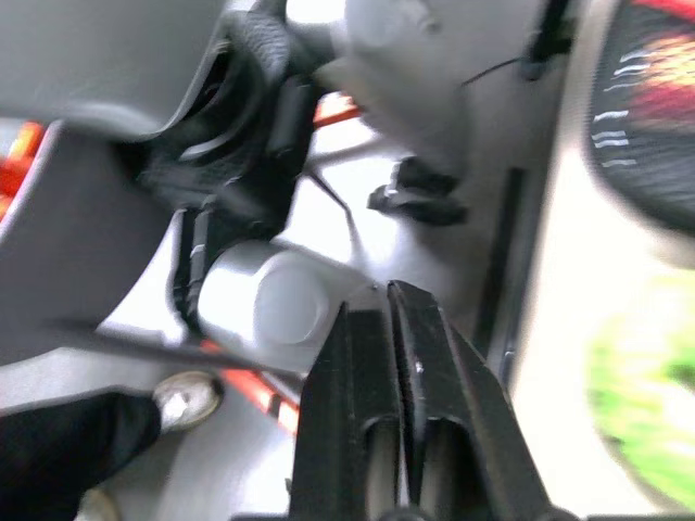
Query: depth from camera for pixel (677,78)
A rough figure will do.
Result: about 17cm
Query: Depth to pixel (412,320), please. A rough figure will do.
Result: about 8cm
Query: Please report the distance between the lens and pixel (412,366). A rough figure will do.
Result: about 7cm
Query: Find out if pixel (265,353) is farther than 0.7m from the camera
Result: no
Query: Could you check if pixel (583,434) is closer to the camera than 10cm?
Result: no
